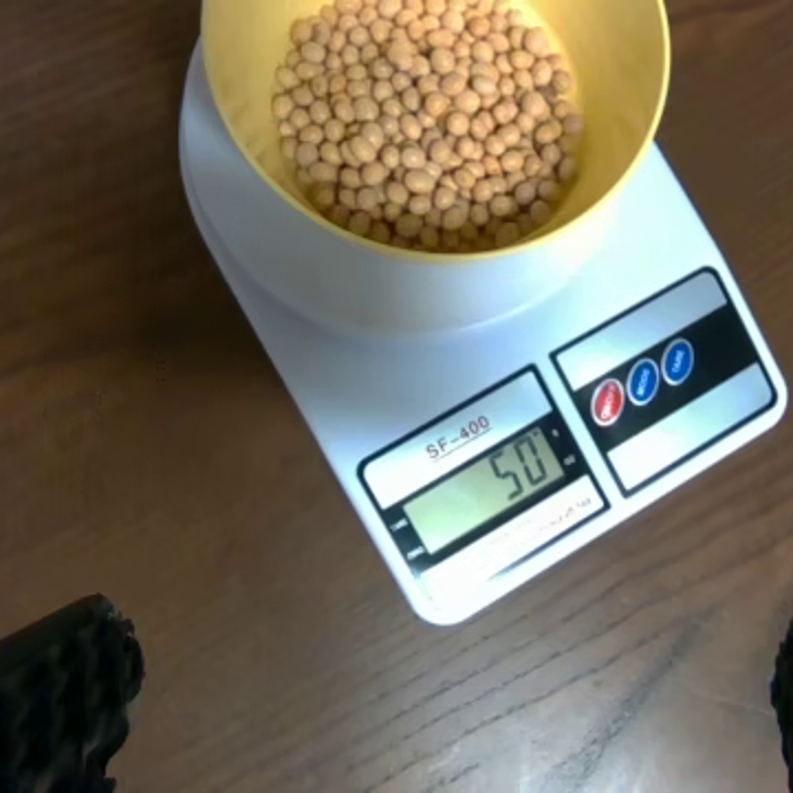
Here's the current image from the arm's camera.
Can you confirm the white scale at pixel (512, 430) lies to the right of the end effector? Reply YES or NO.
YES.
Before grasping, in my camera's picture, do I need to go up or down to point straight at the pale yellow bowl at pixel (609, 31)?
Up, in its own frame.
what's the side-to-side gap from the fingers to the pale yellow bowl
(Unit: centimeters)
From here, 4.2 cm right.
